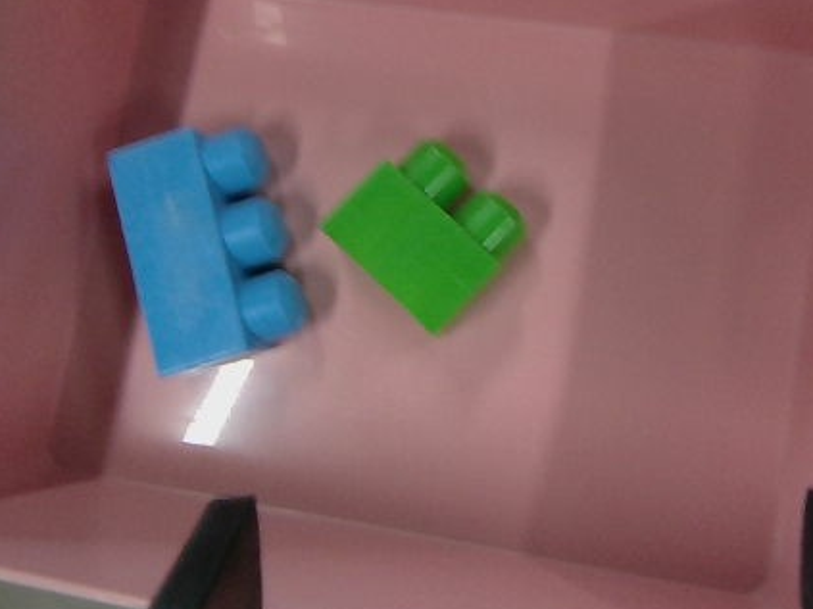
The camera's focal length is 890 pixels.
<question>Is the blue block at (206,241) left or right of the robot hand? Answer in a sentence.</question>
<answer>With the gripper as reference, the blue block at (206,241) sits to the left.</answer>
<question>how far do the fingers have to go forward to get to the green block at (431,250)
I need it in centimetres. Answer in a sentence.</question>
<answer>In the pointing direction, the distance still to close between the jaws and the green block at (431,250) is 18.9 cm.</answer>
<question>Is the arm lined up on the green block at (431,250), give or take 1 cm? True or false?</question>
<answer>False.</answer>
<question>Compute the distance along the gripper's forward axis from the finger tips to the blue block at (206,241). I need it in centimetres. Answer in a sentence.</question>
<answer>Counting only the direction the gripper points, the blue block at (206,241) is ahead of the jaw tips by 20.0 cm.</answer>
